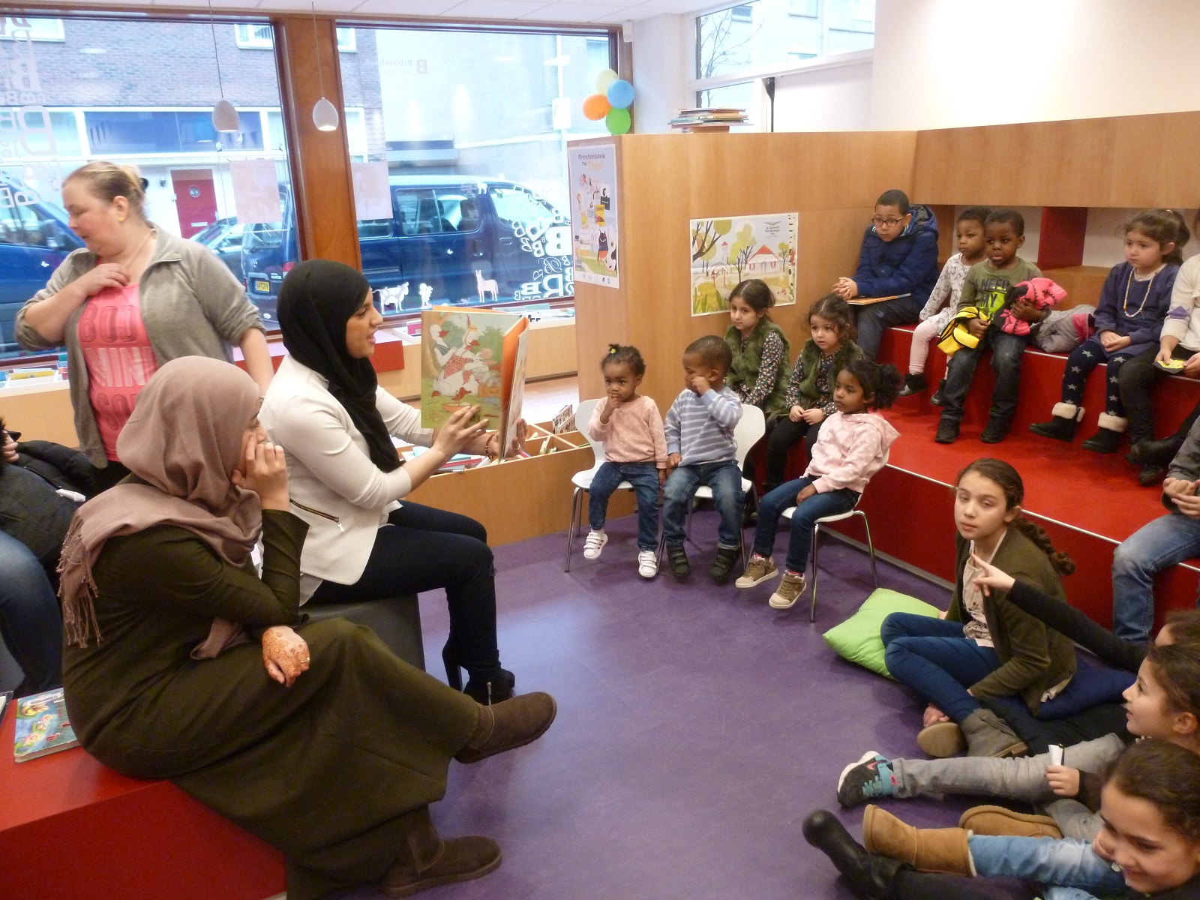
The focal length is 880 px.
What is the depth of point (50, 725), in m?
2.170
